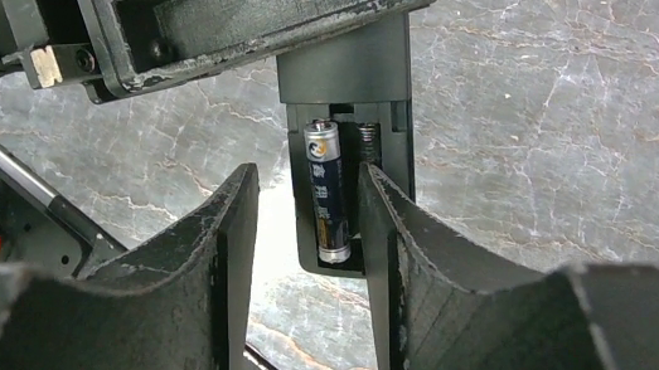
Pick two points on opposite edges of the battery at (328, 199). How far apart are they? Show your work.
Physical span ≈ 4.3 cm
Endpoints: (320, 121), (335, 263)
Apparent span = √((335 − 320)² + (263 − 121)²) = 143 px
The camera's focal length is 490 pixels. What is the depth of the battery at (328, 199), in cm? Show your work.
Distance from the camera = focal length × physical span ÷ apparent span = 490 × 4.3 ÷ 143 = 14.7 cm
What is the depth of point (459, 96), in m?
0.31
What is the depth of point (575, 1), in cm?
30.6
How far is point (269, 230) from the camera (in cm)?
31.8
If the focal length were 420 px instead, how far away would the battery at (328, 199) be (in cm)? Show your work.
Distance from the camera = focal length × physical span ÷ apparent span = 420 × 4.3 ÷ 143 = 12.6 cm
